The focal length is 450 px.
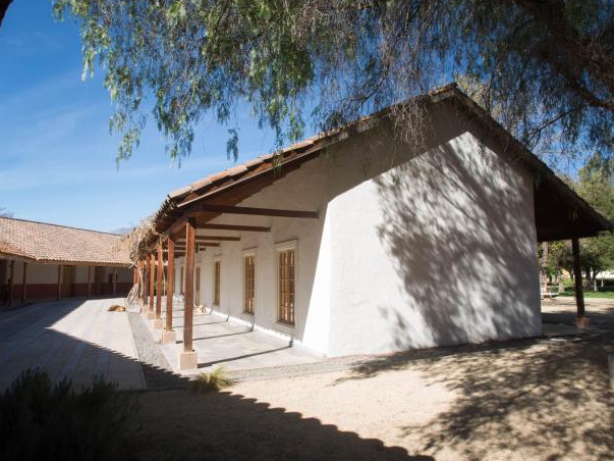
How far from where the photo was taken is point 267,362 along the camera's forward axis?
22.2 feet

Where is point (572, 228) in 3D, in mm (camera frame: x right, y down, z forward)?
(6030, -33, 10360)

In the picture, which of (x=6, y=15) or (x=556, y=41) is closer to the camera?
(x=6, y=15)

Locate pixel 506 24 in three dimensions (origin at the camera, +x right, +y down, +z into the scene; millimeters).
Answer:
(2559, -2639, 5845)

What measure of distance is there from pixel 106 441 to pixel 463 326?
7092 millimetres

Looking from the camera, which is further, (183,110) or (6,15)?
(183,110)

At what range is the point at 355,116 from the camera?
20.1 feet

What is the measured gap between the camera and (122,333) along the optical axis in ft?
33.8

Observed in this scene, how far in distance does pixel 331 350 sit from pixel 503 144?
5.28 metres

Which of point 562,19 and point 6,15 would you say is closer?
point 6,15

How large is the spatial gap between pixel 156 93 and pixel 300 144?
2.38 metres

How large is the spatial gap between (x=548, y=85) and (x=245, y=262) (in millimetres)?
7418

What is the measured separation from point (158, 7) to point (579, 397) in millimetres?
6164

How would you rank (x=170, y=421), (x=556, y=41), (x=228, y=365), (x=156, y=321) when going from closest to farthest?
(x=170, y=421) < (x=556, y=41) < (x=228, y=365) < (x=156, y=321)

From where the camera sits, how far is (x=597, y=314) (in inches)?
535

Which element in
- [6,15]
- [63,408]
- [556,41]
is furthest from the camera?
[556,41]

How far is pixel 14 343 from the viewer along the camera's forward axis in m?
8.46

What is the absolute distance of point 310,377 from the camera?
19.3 ft

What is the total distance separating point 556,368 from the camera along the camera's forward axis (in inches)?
230

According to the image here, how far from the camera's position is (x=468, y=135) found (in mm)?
8770

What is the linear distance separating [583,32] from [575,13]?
1.56 feet

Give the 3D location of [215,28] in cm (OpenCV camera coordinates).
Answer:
(-102, -224, 492)

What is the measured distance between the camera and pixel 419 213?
315 inches
